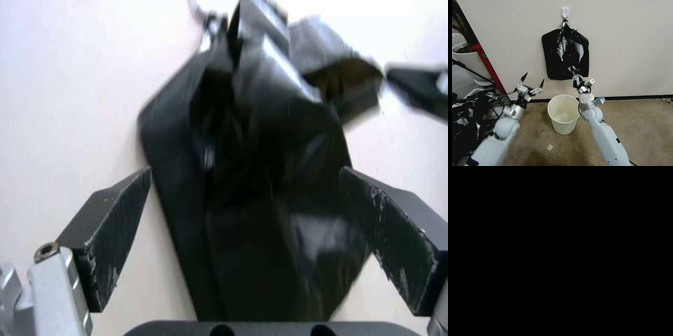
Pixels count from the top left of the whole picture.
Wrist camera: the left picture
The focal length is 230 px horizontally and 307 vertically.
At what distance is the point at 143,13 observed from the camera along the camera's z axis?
0.319 metres

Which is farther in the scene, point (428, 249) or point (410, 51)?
point (410, 51)

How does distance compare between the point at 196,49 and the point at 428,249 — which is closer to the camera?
the point at 428,249

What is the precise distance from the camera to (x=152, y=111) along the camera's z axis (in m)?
0.292

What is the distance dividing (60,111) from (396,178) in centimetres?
66.4

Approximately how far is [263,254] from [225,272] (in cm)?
5.2

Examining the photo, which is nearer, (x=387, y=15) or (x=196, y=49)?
(x=196, y=49)

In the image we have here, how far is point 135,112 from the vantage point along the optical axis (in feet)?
1.003

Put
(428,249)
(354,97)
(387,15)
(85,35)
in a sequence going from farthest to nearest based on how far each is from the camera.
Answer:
(387,15)
(85,35)
(354,97)
(428,249)

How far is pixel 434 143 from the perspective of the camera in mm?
618

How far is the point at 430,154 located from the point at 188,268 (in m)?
0.683

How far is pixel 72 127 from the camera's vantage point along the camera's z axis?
27.5 centimetres

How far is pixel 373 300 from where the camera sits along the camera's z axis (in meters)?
0.477

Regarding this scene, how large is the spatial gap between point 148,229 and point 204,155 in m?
0.106

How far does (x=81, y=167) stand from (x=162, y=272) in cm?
14.3

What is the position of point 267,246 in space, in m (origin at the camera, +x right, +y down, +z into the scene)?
(0.056, 0.076, 0.299)

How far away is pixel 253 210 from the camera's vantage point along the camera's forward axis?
0.958ft

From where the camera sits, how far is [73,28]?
0.283 metres

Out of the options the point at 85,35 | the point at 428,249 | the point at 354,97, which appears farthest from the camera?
the point at 85,35

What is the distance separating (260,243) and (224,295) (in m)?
0.072

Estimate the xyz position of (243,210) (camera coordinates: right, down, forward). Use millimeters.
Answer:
(25, 40, 292)

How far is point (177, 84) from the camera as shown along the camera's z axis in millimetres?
300

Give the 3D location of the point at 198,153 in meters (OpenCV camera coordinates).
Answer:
(-0.033, -0.015, 0.293)
